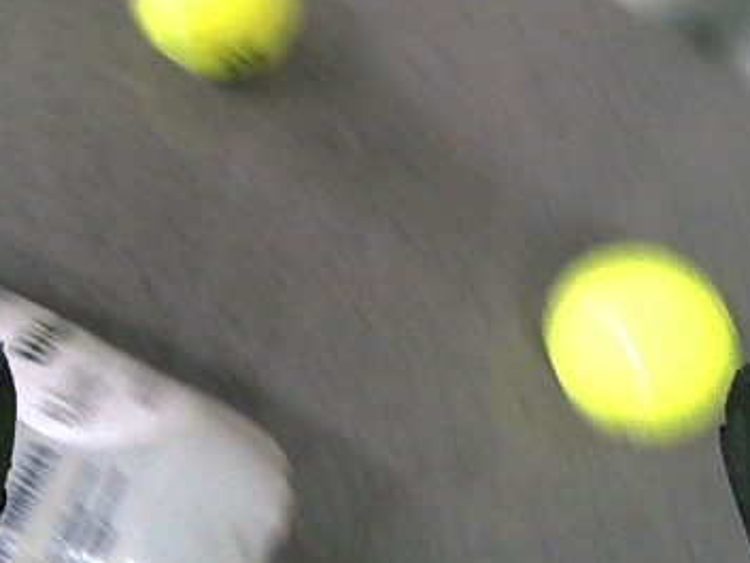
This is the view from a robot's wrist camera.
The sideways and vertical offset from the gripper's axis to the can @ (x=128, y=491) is 52 mm to the left and 117 mm down.
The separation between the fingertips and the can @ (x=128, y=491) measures 153 mm.
